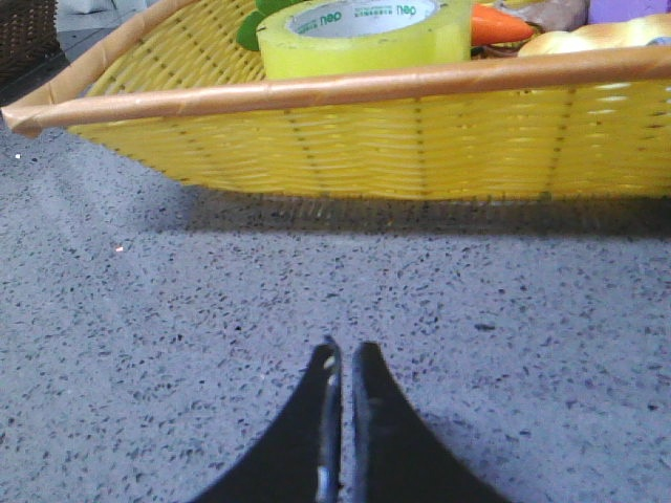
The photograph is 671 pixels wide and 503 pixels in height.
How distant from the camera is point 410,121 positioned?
0.17 meters

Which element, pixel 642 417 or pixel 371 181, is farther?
pixel 371 181

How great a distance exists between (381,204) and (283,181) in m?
0.04

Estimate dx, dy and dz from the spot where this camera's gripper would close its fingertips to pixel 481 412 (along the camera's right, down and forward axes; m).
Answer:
(0.040, 0.017, 0.029)

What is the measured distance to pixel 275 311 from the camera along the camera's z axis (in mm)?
189

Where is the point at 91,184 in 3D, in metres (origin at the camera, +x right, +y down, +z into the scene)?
(-0.137, -0.031, 0.287)

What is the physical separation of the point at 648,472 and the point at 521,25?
10.28 inches

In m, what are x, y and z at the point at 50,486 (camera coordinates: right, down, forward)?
(-0.082, 0.070, 0.147)

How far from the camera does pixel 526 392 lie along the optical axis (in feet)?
0.49

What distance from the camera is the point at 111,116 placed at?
0.19 metres

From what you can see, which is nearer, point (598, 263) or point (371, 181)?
point (598, 263)

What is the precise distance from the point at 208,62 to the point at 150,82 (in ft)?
0.20

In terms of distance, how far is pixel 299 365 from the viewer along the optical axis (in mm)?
169

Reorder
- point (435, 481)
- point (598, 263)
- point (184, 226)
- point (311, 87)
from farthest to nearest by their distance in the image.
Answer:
point (184, 226) → point (598, 263) → point (311, 87) → point (435, 481)

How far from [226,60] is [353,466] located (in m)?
0.30

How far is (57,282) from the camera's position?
0.726 ft

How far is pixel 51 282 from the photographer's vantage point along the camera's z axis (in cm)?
22.2

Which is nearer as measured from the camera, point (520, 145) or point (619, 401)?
point (619, 401)

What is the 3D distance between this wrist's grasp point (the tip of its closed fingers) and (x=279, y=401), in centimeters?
4.9

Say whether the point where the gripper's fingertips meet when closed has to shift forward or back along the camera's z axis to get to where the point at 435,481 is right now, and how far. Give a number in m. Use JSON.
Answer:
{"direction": "back", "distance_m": 0.052}

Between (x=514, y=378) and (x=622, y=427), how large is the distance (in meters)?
0.03

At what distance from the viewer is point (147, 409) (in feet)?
0.54

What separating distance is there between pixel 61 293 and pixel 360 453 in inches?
7.22

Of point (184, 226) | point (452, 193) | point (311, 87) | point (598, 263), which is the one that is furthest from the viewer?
point (184, 226)

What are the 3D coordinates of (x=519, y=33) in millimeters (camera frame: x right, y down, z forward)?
(107, -124, 309)

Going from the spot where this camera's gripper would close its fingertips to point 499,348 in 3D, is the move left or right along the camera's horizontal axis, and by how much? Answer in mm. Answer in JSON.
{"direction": "right", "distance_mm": 50}

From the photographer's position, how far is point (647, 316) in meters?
0.16
